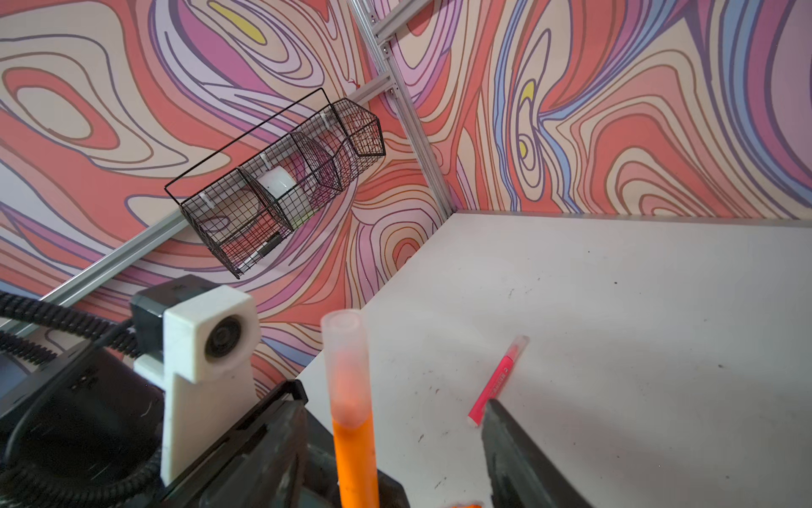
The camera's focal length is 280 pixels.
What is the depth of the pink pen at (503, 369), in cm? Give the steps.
Physical span ≈ 13.9 cm
Edge pixels: (472, 422), (525, 335)
Span in pixels = √((525 - 472)² + (422 - 335)²) = 102 px
Distance = focal length · physical span / span in pixels = 280 · 13.9 / 102 = 38.2 cm
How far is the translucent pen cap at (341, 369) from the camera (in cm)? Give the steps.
Physical span ≈ 1.7 cm
Edge pixels: (326, 371), (368, 367)
Span in pixels = √((368 - 326)² + (371 - 367)²) = 42 px
Distance = focal length · physical span / span in pixels = 280 · 1.7 / 42 = 11.3 cm
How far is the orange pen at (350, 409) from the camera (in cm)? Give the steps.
Physical span ≈ 1.5 cm
Edge pixels: (331, 411), (371, 407)
Span in pixels = √((371 - 331)² + (411 - 407)²) = 40 px
Distance = focal length · physical span / span in pixels = 280 · 1.5 / 40 = 10.5 cm
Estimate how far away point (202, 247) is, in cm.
54.9
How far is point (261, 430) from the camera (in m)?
0.16
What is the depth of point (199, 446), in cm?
14.5
